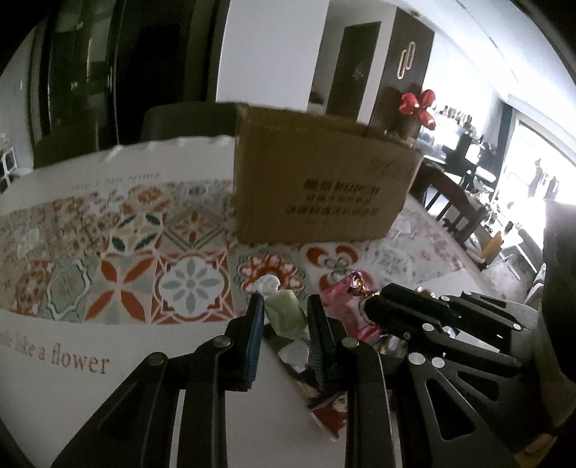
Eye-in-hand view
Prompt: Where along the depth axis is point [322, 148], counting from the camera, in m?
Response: 0.202 m

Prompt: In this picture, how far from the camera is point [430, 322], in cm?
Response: 10.4 cm

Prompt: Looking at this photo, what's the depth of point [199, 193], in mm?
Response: 352 mm

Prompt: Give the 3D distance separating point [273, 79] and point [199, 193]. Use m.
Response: 1.172 m

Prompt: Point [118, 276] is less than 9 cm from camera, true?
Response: No

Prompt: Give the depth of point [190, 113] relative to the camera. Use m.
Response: 0.556 m

